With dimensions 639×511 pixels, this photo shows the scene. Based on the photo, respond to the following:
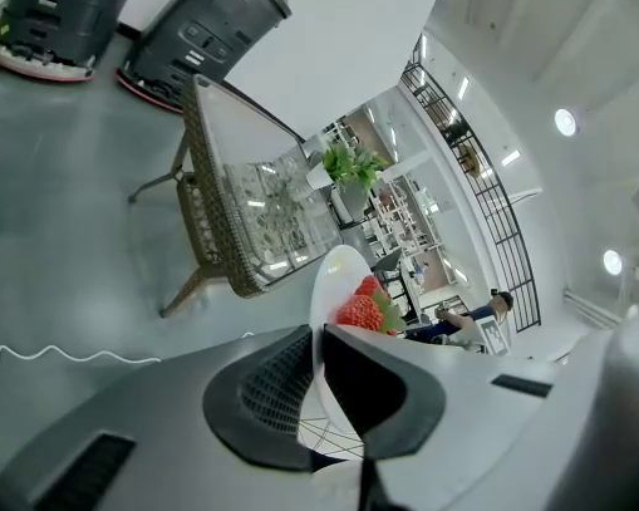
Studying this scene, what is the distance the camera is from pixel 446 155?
369.2 cm

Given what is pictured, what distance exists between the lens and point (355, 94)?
2.413m

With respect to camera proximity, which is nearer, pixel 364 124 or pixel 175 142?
pixel 175 142

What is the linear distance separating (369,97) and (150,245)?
144.60 inches

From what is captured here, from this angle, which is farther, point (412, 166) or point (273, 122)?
point (412, 166)

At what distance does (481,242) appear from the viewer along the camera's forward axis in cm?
367.8

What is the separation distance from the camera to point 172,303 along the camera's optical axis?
0.611m

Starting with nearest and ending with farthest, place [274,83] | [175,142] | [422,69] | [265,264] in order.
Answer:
[265,264] < [175,142] < [274,83] < [422,69]

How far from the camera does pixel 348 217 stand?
1.907m

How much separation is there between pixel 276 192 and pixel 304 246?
18.7 cm

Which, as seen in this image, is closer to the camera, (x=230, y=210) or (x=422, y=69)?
(x=230, y=210)

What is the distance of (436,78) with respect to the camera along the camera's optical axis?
356.4 centimetres

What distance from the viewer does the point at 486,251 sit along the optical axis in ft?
11.978

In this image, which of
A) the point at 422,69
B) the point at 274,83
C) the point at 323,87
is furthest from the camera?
the point at 422,69

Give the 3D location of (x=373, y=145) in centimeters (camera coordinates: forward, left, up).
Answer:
(496.6, -162.9, 326.9)

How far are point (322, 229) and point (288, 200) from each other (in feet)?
0.682

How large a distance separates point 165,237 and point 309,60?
2.383m

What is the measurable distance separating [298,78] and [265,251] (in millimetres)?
2544

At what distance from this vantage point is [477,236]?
12.133ft

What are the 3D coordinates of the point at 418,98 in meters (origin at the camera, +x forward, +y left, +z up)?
(3.872, -2.801, 4.289)

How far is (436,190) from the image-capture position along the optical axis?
415.2 cm

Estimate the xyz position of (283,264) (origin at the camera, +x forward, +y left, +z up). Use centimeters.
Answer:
(45.0, 8.7, -2.2)

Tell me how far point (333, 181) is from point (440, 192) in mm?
4617
